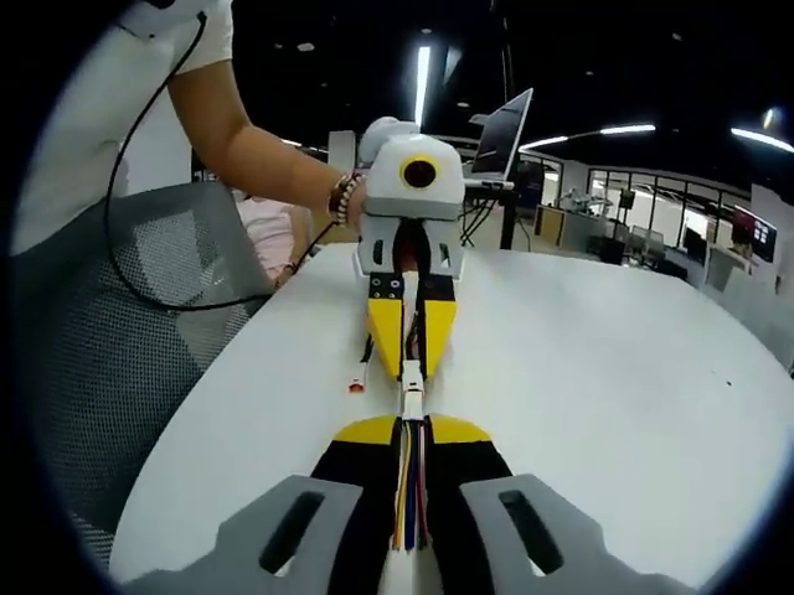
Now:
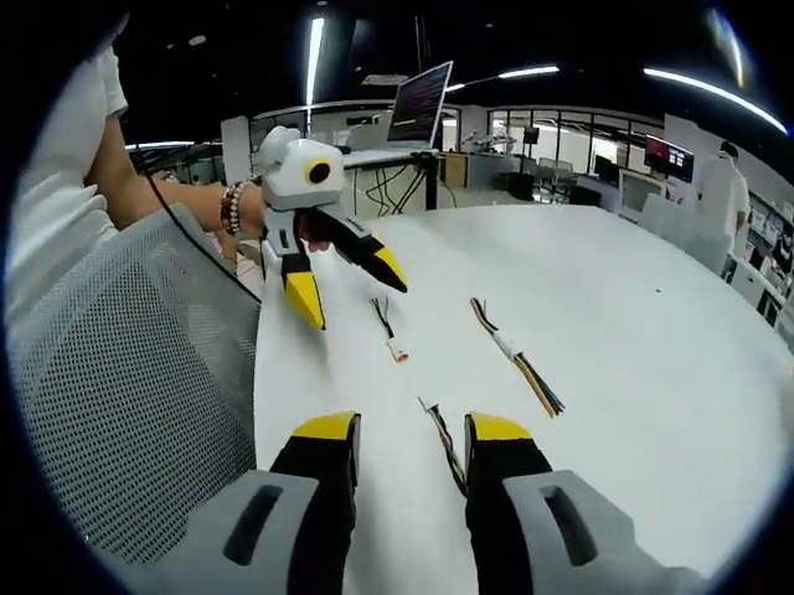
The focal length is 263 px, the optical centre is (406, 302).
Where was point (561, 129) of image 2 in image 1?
[656, 197]
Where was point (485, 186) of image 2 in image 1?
[577, 248]
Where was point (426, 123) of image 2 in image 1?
[504, 154]
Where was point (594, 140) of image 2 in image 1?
[687, 212]
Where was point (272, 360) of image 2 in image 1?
[244, 343]
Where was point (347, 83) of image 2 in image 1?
[451, 117]
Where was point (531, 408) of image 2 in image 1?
hidden
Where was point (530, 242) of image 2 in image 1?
[595, 300]
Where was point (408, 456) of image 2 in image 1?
hidden
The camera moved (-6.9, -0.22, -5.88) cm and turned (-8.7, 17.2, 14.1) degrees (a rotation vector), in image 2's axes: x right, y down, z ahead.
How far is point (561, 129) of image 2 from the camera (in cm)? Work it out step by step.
Match in image 1: (656, 197)
Lens distortion: too large to triangulate
Estimated depth ~ 378.7 cm
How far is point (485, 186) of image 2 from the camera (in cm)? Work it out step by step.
Match in image 1: (577, 248)
Lens distortion: too large to triangulate
Estimated depth ~ 434.9 cm
